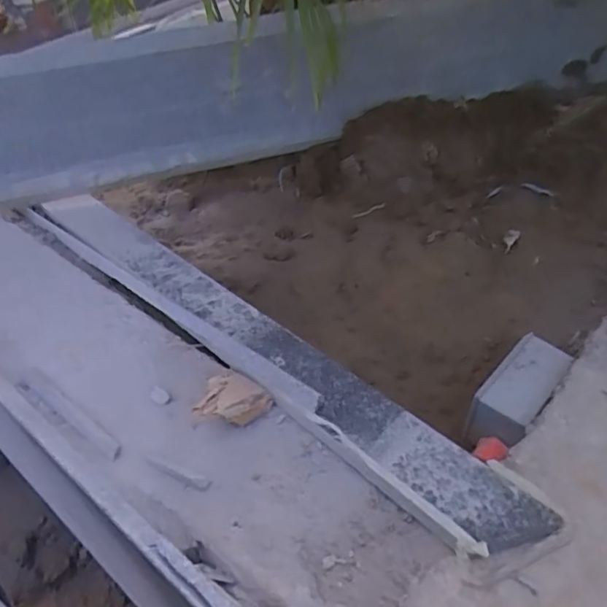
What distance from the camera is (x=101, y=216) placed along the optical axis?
0.852 m

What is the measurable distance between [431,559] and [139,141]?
2.360 feet

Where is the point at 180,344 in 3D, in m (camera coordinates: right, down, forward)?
(-0.134, 0.045, 0.620)

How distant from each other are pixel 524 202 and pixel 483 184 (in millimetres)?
79

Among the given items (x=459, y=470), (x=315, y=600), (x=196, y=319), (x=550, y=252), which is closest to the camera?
(x=315, y=600)

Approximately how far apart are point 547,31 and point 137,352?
2.839ft

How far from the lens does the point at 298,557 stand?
431 millimetres

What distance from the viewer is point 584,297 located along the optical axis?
69.5 cm

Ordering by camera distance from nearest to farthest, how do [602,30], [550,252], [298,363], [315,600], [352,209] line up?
[315,600] → [298,363] → [550,252] → [352,209] → [602,30]

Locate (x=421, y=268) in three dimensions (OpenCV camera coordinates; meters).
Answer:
(0.158, -0.046, 0.759)

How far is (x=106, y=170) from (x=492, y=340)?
1.993 ft

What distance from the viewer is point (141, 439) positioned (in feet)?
1.700

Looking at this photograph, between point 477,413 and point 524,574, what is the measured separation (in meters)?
0.174

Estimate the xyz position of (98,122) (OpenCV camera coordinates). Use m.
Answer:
(-0.306, -0.269, 0.845)

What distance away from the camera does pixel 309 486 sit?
478 millimetres

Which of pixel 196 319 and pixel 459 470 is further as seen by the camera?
pixel 196 319

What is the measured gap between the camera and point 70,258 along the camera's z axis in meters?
0.784

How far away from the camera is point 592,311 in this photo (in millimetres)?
673

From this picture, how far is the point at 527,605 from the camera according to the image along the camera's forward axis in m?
0.392

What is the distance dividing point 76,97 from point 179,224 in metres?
0.237

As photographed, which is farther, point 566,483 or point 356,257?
point 356,257

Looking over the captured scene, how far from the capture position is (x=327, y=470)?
489 millimetres
